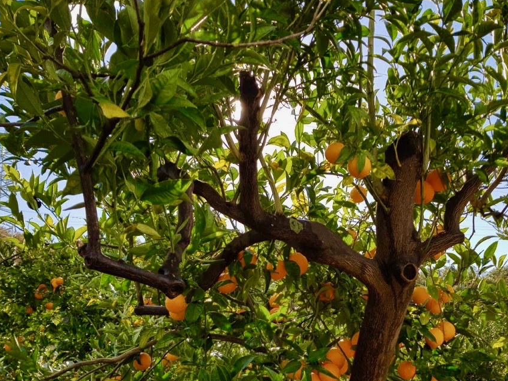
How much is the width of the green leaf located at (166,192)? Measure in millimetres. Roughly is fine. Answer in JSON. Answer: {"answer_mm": 38}
